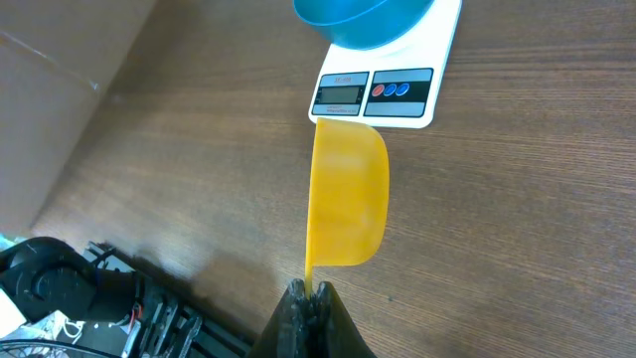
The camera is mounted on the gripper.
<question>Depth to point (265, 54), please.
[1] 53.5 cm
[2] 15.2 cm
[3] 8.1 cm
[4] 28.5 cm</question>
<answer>1</answer>
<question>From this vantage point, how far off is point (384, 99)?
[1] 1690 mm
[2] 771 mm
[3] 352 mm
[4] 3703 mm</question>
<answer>3</answer>
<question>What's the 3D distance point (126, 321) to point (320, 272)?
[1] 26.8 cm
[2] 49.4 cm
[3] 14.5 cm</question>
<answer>1</answer>
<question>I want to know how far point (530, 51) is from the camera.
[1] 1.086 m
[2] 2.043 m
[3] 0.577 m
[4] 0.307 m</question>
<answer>4</answer>
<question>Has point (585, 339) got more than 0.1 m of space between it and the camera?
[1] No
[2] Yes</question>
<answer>2</answer>
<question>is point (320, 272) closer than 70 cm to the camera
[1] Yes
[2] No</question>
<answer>1</answer>
